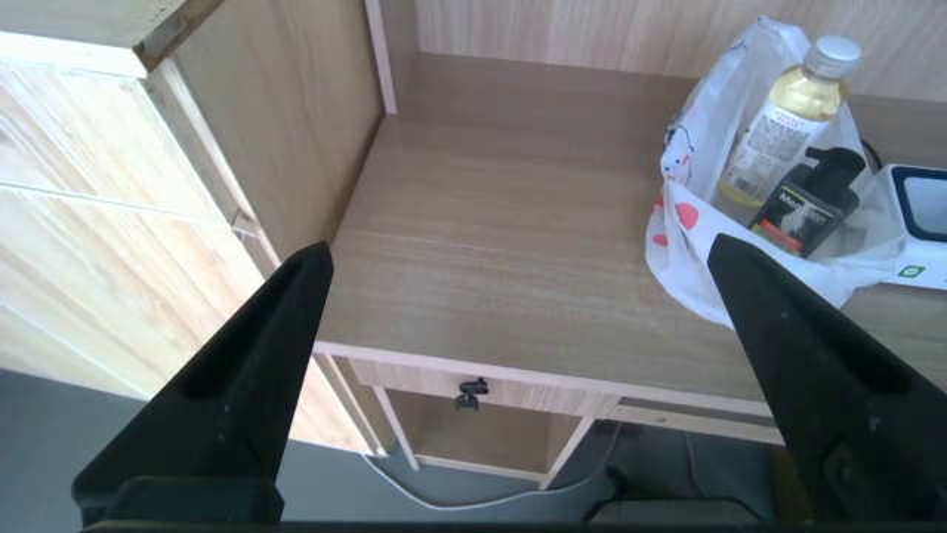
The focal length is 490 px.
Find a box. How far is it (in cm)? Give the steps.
Location: (915, 182)
Endpoints: (912, 168), (912, 285)
Span in the image = 285 - 168 = 117 px
True span ≈ 12.0 cm
Distance from the camera = focal length · true span / span in the image = 490 · 12.0 / 117 = 50.3 cm
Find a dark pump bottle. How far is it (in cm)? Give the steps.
Location: (810, 202)
Endpoints: (786, 176), (840, 222)
Span in the image = √((840 - 786)² + (222 - 176)²) = 71 px
True span ≈ 6.0 cm
Distance from the camera = focal length · true span / span in the image = 490 · 6.0 / 71 = 41.4 cm
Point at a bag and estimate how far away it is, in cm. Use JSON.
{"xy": [850, 264], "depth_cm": 41.9}
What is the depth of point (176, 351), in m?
0.694
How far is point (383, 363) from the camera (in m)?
0.505
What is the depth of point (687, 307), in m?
0.456
